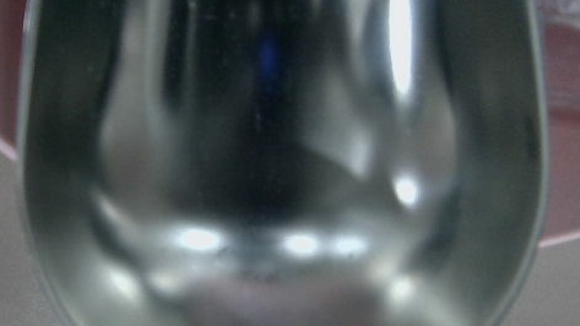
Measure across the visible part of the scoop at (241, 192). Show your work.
Physical size ~ 11.6 cm
Endpoints: (23, 192), (545, 192)
Apparent size = 545 - 23 = 522 px
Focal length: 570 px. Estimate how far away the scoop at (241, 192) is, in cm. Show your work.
Depth = focal length * physical size / apparent size = 570 * 11.6 / 522 = 12.7 cm
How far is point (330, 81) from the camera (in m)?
0.115
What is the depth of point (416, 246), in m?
0.121
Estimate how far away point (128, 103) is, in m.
0.115
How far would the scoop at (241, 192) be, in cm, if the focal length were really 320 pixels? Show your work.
Depth = focal length * physical size / apparent size = 320 * 11.6 / 522 = 7.1 cm
